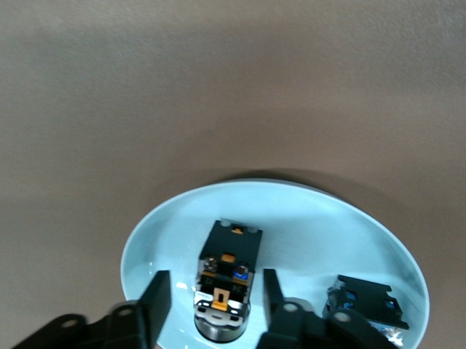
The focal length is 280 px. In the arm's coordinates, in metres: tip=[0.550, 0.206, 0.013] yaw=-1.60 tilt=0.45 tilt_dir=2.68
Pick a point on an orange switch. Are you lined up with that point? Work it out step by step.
Orange switch: pixel (226, 284)
Spot straight below the gripper: (217, 284)
Gap right in the image ~ 0.009 m
Gap up in the image ~ 0.020 m
Image right, in the arm's axes = (cos(yaw), sin(yaw)) = (cos(-1.60), sin(-1.60)) = (-0.029, -1.000)
Image up, in the arm's axes = (-sin(yaw), cos(yaw)) = (1.000, -0.029)
Move = gap right * image right + gap up * image up = 0.009 * (-0.029, -1.000) + 0.020 * (1.000, -0.029) = (0.020, -0.010) m
Goal = tip + move = (0.550, 0.206) + (0.020, -0.010) = (0.570, 0.196) m
Length of the move = sqrt(0.020**2 + (-0.010)**2) = 0.022 m
Lined up (within 0.02 m)? 0.022 >= 0.02, so no
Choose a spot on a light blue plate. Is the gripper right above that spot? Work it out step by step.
Light blue plate: pixel (306, 226)
Spot straight below the gripper: (217, 284)
Gap right in the image ~ 0.047 m
Gap up in the image ~ 0.035 m
Image right, in the arm's axes = (cos(yaw), sin(yaw)) = (cos(-1.60), sin(-1.60)) = (-0.029, -1.000)
Image up, in the arm's axes = (-sin(yaw), cos(yaw)) = (1.000, -0.029)
Move = gap right * image right + gap up * image up = 0.047 * (-0.029, -1.000) + 0.035 * (1.000, -0.029) = (0.034, -0.048) m
Goal = tip + move = (0.550, 0.206) + (0.034, -0.048) = (0.584, 0.158) m
Length of the move = sqrt(0.034**2 + (-0.048)**2) = 0.059 m
Lined up (within 0.02 m)? 0.059 >= 0.02, so no
